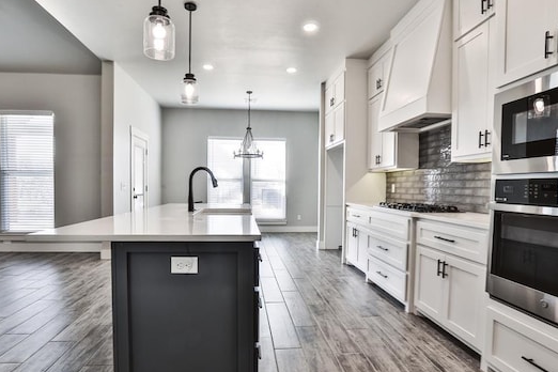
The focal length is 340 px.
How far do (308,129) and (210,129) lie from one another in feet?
7.56

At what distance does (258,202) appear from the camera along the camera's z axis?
796 cm

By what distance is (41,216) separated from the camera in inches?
213

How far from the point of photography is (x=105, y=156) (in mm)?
4907

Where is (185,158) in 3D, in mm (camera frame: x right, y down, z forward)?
(-2171, -623, 7833)

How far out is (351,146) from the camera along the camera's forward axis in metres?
4.70

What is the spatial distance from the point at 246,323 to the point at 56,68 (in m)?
5.66

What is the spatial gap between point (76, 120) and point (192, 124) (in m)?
2.74

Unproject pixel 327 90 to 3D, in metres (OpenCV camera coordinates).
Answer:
(0.80, -1.58, 5.74)

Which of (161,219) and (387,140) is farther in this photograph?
(387,140)

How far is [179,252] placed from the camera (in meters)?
1.49

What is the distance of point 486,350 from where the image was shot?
1.95m

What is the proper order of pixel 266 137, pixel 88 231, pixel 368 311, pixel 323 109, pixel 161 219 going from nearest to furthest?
pixel 88 231
pixel 161 219
pixel 368 311
pixel 323 109
pixel 266 137

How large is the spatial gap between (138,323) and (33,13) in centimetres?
480

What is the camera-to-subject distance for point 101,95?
548 cm

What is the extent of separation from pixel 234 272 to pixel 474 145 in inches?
83.2

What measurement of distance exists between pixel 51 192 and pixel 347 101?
4.87 meters

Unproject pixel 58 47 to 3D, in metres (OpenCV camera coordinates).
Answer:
(-3.20, -2.00, 4.93)

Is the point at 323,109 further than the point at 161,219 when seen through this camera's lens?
Yes

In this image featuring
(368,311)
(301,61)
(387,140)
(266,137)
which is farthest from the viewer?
(266,137)

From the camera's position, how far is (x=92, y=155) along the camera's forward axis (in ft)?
18.0

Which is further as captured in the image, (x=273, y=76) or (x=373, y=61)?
(x=273, y=76)

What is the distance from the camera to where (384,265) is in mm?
3449
